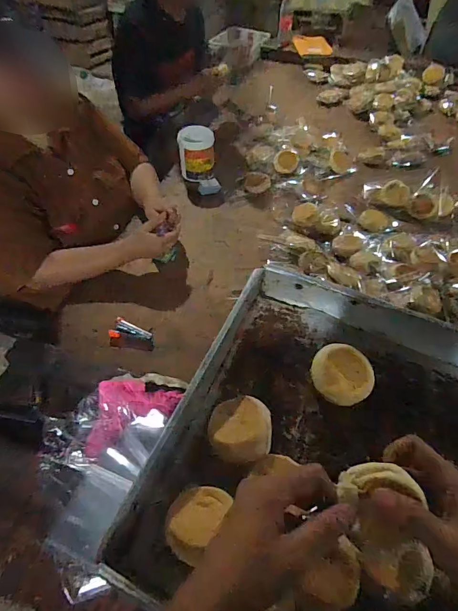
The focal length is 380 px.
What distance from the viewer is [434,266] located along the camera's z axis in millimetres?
892

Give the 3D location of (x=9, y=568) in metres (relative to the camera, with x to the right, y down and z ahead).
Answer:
(-0.332, 0.397, 0.569)

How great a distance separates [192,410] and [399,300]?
57.3 centimetres

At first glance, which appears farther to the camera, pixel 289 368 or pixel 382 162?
pixel 382 162

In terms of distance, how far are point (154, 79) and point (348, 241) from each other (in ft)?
3.588

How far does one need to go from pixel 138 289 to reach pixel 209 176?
0.455 metres

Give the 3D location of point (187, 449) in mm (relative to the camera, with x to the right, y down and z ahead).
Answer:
(-50, 174, 455)

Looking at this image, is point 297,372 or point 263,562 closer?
point 263,562

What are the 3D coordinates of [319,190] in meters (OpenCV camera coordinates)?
(0.279, -0.355, 1.161)

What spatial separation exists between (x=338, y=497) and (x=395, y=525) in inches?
1.83

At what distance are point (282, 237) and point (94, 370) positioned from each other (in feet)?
1.913

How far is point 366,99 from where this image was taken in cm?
144.9

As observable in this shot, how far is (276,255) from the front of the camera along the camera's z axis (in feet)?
3.225

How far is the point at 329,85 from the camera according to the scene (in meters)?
1.586

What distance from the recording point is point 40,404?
693 mm

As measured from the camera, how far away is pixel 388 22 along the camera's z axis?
1735 millimetres

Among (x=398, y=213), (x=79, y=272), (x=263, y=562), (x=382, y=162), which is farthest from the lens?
(x=382, y=162)

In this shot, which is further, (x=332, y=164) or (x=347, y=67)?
(x=347, y=67)

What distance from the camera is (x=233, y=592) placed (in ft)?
0.896

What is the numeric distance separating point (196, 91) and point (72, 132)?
2.421ft

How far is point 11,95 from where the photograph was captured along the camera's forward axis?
91.0 centimetres

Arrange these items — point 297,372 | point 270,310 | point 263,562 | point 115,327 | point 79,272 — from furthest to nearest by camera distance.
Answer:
point 79,272 > point 115,327 > point 270,310 > point 297,372 > point 263,562

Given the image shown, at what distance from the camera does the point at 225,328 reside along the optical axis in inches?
18.36
